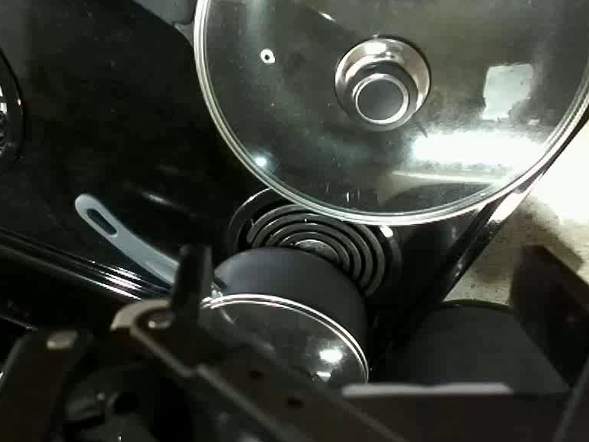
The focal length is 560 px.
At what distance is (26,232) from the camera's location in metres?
0.651

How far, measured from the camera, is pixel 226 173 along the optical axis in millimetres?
550

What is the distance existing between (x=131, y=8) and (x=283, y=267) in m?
0.270

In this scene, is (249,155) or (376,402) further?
(249,155)

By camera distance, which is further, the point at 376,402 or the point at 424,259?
the point at 424,259

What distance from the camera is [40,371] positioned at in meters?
0.097

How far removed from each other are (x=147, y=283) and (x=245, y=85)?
0.323 metres

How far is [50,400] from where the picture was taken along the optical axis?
3.54 inches

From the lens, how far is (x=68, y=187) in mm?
596

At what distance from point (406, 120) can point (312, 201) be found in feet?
0.327

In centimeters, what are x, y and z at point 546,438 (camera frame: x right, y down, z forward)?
(3.9, 3.3, 8.9)

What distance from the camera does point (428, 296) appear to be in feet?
1.993

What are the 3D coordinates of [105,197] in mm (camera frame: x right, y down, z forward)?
(-206, -25, 597)

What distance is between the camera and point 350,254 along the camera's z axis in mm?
579

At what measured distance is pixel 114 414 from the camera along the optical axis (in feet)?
0.369

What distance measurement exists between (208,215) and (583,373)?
51.1cm

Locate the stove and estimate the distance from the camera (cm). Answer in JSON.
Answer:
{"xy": [105, 128], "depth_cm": 53.9}

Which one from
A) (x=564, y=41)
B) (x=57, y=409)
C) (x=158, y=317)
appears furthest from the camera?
(x=564, y=41)
